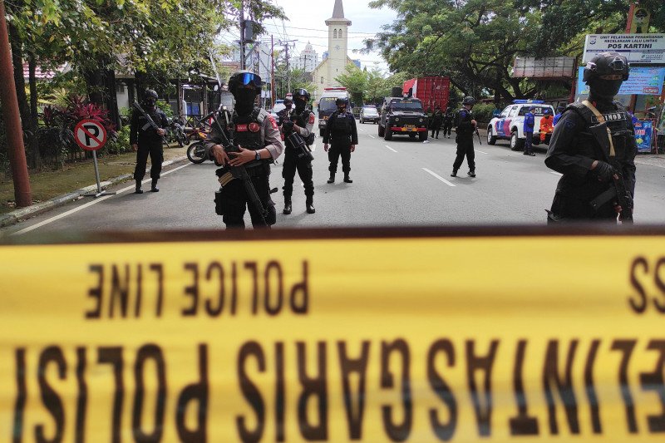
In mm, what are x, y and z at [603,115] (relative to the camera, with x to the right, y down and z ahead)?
(1628, -638, 2980)

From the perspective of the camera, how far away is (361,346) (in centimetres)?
156

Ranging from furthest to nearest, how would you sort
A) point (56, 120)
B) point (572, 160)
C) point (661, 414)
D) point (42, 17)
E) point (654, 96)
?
point (654, 96) → point (56, 120) → point (42, 17) → point (572, 160) → point (661, 414)

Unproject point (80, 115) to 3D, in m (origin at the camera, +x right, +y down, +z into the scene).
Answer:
(-6.98, -2.95, 13.76)

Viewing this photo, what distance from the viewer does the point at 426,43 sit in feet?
103

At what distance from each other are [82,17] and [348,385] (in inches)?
328

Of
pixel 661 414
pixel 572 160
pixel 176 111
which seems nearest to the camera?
pixel 661 414

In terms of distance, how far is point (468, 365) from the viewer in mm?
1545

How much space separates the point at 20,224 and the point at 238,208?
15.1ft

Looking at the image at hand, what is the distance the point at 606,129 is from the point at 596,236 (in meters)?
1.65

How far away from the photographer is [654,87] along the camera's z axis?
17.8m

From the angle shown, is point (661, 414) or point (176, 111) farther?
point (176, 111)

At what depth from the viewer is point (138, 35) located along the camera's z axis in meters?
11.6

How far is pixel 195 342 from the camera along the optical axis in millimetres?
1553

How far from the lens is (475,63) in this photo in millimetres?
33281

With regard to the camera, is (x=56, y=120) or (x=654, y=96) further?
(x=654, y=96)

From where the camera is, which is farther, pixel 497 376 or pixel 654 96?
pixel 654 96

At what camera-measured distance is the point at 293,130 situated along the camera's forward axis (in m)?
6.95

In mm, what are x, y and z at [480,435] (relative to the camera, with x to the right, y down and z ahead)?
(443, 638, 1484)

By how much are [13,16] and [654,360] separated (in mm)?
9443

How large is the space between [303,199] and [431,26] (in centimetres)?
2616

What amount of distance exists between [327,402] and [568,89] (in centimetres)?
3273

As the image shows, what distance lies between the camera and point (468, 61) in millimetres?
31859
